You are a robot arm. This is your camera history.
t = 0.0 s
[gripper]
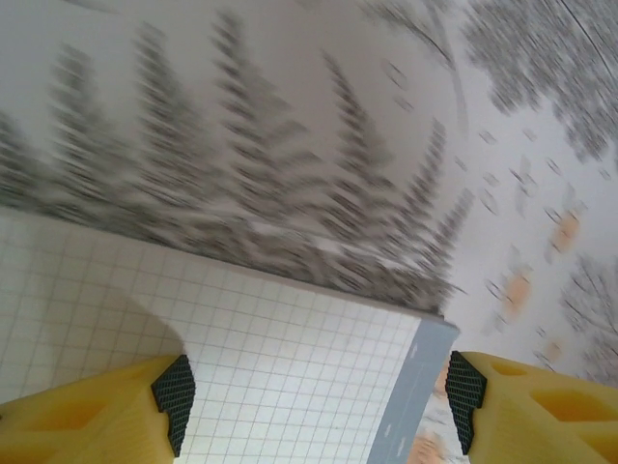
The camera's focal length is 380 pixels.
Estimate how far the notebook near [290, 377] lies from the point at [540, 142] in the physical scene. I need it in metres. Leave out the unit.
0.127
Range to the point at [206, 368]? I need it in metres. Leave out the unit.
0.101
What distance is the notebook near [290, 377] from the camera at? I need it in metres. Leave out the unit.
0.109
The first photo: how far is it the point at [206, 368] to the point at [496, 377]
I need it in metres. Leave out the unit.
0.071
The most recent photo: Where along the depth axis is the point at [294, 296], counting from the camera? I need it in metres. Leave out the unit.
0.105
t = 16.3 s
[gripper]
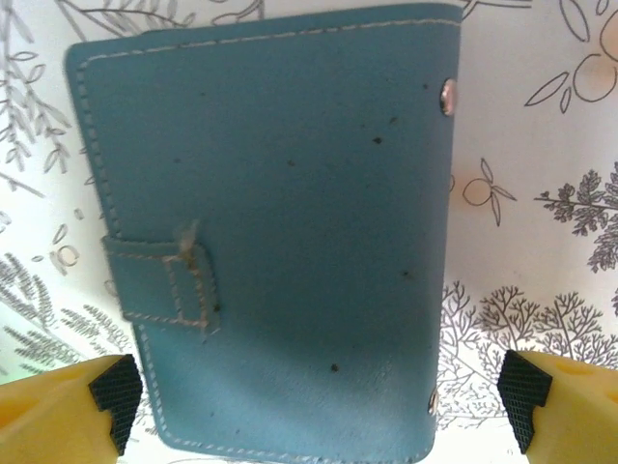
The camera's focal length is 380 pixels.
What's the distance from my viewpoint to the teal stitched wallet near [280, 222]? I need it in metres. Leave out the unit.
0.077
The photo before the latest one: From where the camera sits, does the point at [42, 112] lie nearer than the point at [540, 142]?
Yes.
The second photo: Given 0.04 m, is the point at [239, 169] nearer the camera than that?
No.
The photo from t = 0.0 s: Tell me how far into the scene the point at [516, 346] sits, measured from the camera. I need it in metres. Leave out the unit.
0.158
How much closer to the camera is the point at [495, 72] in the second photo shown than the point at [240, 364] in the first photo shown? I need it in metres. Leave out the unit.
0.021
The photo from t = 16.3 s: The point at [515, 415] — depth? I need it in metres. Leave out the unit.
0.087
